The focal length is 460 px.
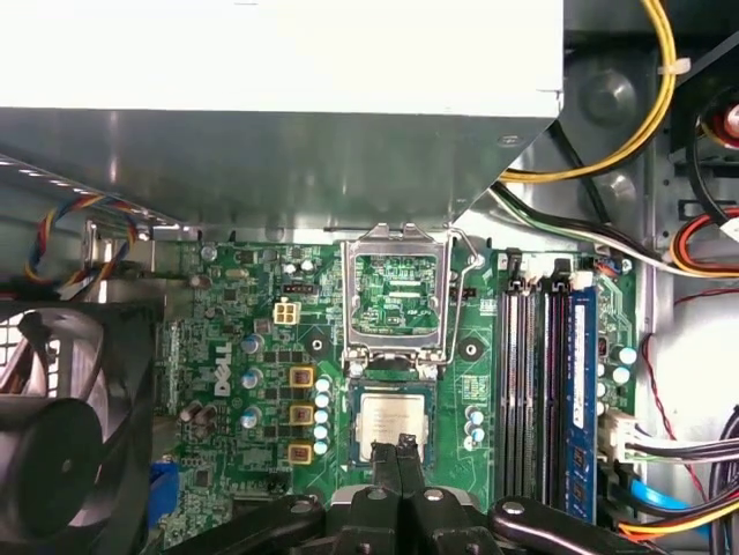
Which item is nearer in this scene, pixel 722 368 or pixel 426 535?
pixel 426 535

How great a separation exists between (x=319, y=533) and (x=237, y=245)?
15.9 centimetres

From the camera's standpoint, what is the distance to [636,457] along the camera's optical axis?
0.20 m

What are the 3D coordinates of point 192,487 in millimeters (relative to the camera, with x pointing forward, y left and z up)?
(223, 88, -101)

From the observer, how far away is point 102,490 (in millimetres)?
164

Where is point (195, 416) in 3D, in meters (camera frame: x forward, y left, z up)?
(0.214, 0.082, -0.063)

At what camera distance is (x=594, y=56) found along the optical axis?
9.32 inches

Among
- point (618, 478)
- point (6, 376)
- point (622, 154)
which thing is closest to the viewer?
point (6, 376)

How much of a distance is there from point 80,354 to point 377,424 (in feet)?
0.42

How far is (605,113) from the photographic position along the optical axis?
23.7 centimetres

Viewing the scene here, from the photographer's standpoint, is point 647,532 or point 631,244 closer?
point 647,532

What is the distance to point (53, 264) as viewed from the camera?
16.3cm

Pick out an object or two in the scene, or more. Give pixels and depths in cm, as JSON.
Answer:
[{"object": "cpu", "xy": [392, 420], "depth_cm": 21.7}]

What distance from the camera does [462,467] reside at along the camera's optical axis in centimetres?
22.1

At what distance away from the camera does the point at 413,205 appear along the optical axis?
0.550 ft

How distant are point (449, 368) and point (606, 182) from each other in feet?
0.42

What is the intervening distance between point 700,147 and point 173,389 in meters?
0.28

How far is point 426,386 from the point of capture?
22.2 cm
